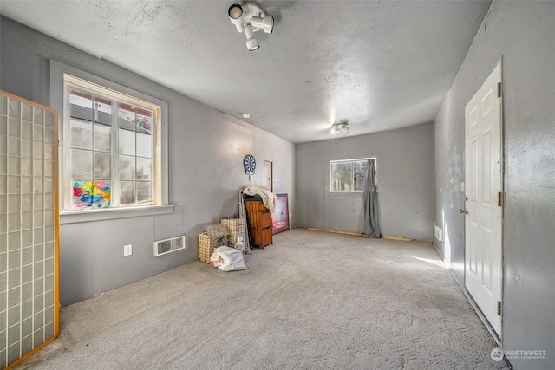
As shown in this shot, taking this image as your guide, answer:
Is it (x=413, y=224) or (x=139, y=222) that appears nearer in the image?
(x=139, y=222)

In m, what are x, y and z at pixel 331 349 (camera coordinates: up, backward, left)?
(-1.15, -1.44, -0.38)

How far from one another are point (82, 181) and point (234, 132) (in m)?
2.43

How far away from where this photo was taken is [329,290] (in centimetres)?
229

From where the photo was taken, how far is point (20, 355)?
1.33 m

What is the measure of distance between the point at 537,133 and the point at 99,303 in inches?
140

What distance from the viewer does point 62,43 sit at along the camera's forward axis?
1974 millimetres

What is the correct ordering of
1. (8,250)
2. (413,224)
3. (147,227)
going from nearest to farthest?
(8,250) → (147,227) → (413,224)

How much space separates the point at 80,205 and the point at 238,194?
232 cm

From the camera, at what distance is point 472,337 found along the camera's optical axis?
1554 millimetres

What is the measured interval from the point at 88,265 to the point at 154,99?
2.07 metres

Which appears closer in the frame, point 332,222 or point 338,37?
point 338,37

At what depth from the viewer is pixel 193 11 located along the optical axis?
1.58m

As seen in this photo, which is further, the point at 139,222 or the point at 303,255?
the point at 303,255

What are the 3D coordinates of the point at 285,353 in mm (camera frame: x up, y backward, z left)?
(-1150, -1395, -56)

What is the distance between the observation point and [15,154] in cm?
135

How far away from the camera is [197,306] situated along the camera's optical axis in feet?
6.49

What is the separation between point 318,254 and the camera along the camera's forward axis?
3.61 metres

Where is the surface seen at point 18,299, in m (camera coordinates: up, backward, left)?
(-0.75, -1.34, 1.70)

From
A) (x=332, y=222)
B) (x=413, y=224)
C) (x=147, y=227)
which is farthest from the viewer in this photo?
(x=332, y=222)

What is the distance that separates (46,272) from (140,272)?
43.7 inches

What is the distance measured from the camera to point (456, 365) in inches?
51.7

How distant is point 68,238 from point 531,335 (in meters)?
3.52
